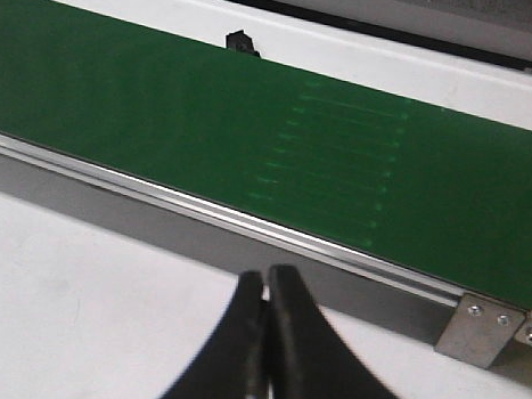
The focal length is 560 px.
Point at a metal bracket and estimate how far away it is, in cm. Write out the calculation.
Position in the image: (483, 325)
Endpoints: (452, 316), (504, 345)
Apparent size = sqrt((504 - 452)^2 + (345 - 316)^2) = 60 px
Physical size ≈ 3.4 cm
Distance = focal length * physical size / apparent size = 560 * 3.4 / 60 = 31.7 cm
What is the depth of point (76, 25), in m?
0.463
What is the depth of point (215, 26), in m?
0.590
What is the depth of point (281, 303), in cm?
9.6
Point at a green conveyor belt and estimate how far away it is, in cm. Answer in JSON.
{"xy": [515, 214], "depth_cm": 34.6}
